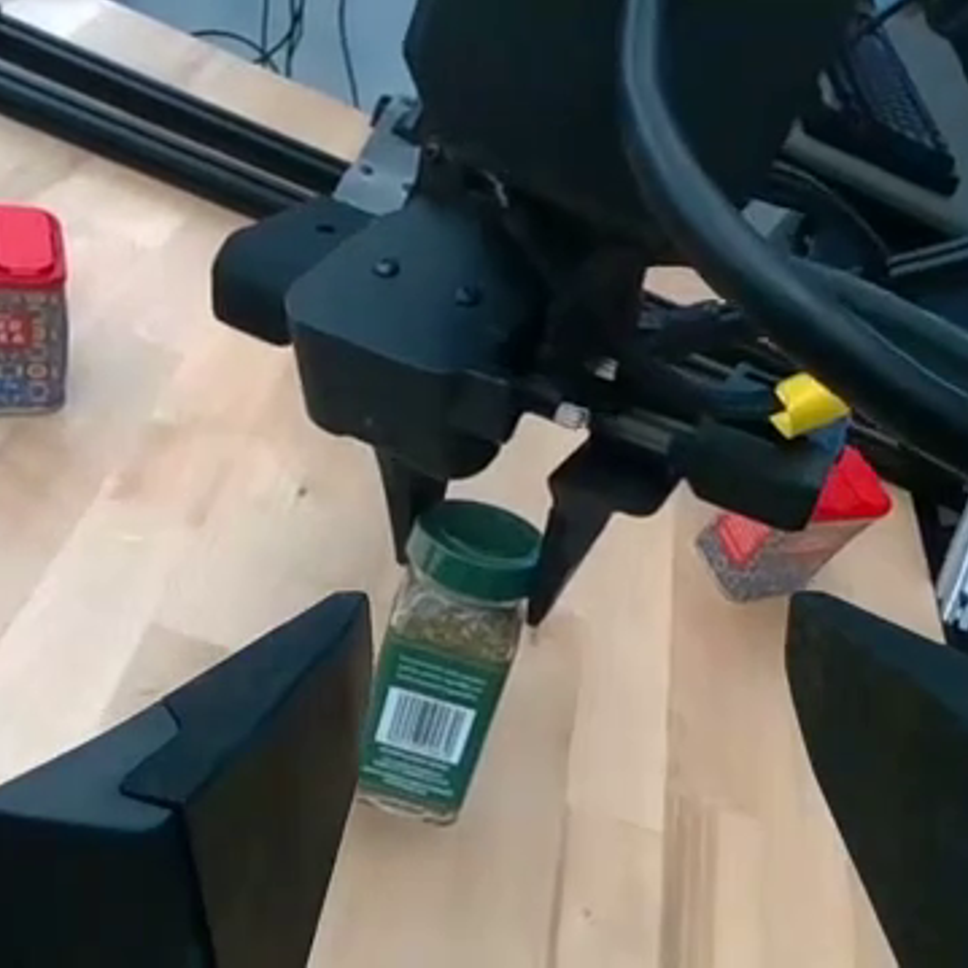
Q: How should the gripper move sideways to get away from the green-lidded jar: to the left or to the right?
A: right
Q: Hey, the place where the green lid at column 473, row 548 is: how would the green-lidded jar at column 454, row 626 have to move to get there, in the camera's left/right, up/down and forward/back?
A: 0.2 inches right; 1.0 inches up; 0.2 inches back
